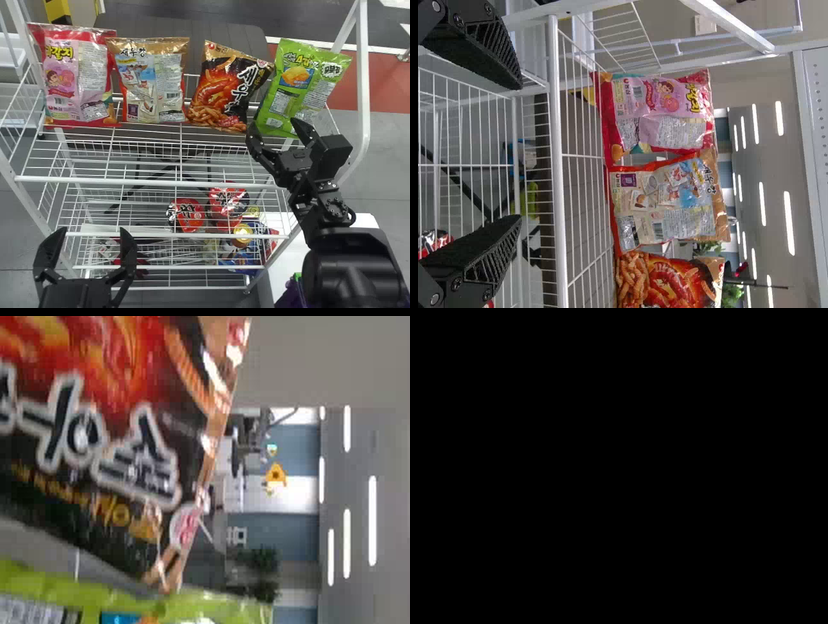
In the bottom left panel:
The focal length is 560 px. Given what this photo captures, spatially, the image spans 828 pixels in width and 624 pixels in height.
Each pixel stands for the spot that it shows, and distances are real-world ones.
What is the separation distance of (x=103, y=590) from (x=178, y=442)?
8.3 cm

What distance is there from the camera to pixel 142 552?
275 millimetres

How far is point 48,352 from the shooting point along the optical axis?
27.2 centimetres

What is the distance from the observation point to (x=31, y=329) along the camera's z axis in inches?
10.93

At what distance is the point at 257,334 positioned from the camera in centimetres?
165.4

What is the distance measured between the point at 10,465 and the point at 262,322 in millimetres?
1401

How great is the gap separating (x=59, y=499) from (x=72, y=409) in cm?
4.4

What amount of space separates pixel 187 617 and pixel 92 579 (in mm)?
51

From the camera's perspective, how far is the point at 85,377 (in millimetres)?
270

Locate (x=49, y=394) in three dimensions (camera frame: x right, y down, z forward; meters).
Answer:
(-0.074, -0.036, 0.266)

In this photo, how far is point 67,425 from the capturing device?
0.267 metres

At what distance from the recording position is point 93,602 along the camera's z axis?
255 millimetres

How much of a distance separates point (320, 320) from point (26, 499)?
1399 millimetres

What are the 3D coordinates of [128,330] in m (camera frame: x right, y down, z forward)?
(-0.039, -0.069, 0.285)

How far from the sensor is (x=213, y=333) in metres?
0.315

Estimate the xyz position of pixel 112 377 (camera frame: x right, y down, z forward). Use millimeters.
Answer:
(-45, -45, 274)

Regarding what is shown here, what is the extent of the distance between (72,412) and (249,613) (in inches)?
5.33

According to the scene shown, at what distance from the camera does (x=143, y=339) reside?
11.33 inches
